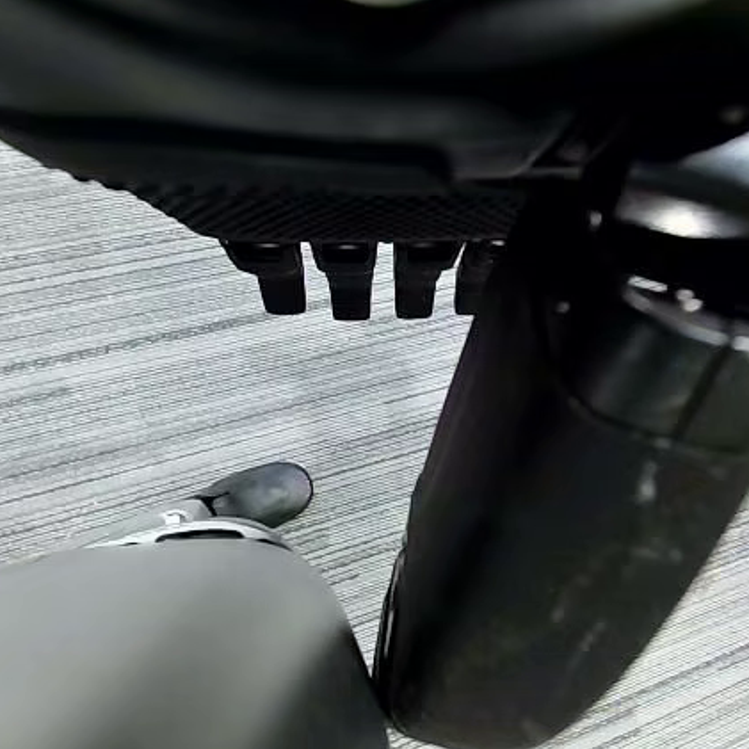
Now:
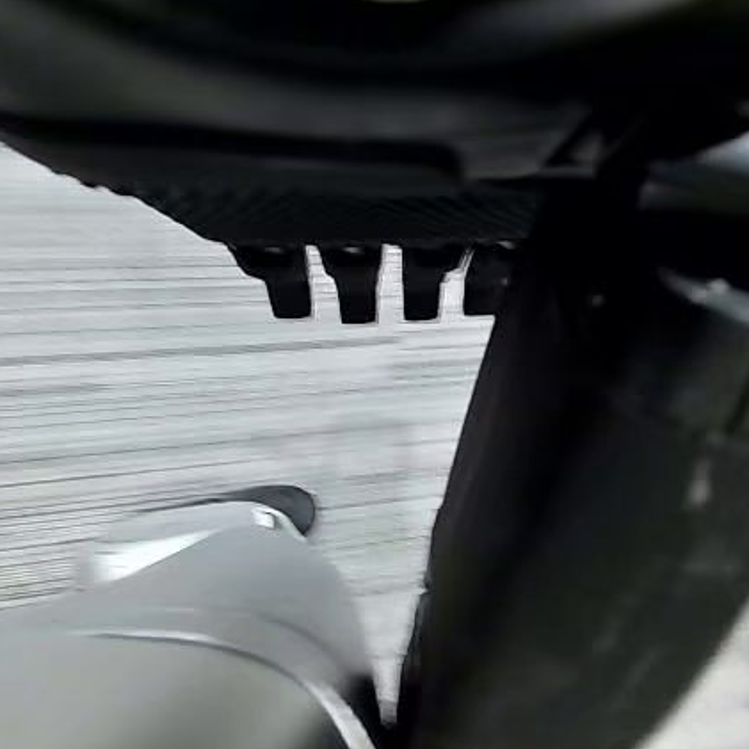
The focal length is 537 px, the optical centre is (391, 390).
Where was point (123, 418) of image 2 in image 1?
[98, 420]
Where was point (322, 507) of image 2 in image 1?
[319, 479]
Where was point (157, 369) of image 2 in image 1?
[123, 363]
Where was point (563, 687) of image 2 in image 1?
on the gripper
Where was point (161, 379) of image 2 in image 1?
[129, 374]
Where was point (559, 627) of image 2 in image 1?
on the gripper
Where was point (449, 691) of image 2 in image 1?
on the gripper
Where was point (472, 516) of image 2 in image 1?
on the gripper
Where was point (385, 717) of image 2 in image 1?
on the gripper
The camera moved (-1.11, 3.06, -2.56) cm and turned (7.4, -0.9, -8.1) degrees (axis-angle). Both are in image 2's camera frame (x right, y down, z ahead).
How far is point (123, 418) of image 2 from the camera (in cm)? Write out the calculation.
Match in image 1: (98, 420)
Lens distortion: small
With the camera's turn undone = (98, 420) rotated by (-7.4, 0.9, 8.1) degrees = (100, 448)
Shift in y = 448 - 418 = 30 px
Pixels from centre = 448 - 390 = 58 px
Depth = (focal length × move down - pixels from centre × move ahead) / shift = (537 × 3.06 - 58 × (-2.56)) / 30 = (1643.22 - (-148.48)) / 30 = 1791.7 / 30 = 59.7 cm
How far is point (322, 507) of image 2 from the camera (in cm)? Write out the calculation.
Match in image 1: (319, 479)
Lens distortion: small
With the camera's turn undone = (319, 479) rotated by (-7.4, 0.9, 8.1) degrees = (308, 541)
Shift in y = 541 - 507 = 34 px
Pixels from centre = 541 - 390 = 151 px
Depth = (focal length × move down - pixels from centre × move ahead) / shift = (537 × 3.06 - 151 × (-2.56)) / 34 = (1643.22 - (-386.56)) / 34 = 2029.78 / 34 = 59.7 cm
